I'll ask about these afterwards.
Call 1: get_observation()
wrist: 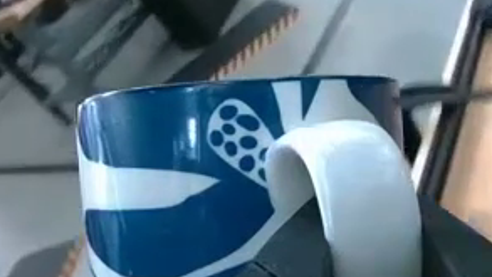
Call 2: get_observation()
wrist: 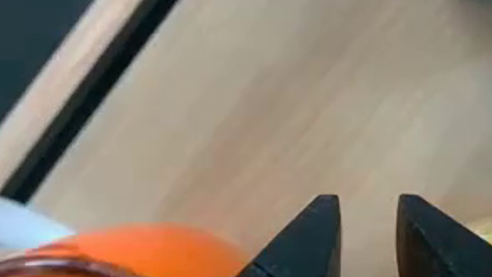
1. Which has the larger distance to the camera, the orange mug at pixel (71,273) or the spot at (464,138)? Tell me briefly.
The spot at (464,138) lies farther out.
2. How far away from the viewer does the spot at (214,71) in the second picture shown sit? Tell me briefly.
About 0.209 m from the camera.
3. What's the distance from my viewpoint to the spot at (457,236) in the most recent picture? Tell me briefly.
It's roughly 0.081 m from the lens.
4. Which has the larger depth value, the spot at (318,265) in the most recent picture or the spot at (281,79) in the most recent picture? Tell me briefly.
The spot at (281,79) in the most recent picture sits farther back.
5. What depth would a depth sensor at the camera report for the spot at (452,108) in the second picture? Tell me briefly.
0.195 m.
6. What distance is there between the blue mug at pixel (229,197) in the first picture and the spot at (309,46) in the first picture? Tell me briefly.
About 2.896 m apart.
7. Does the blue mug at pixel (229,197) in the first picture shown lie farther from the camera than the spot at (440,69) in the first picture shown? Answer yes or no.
No.
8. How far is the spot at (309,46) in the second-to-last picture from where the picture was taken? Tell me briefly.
Roughly 2.933 m from the viewpoint.
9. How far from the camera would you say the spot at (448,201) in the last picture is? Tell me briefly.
Around 0.195 m.
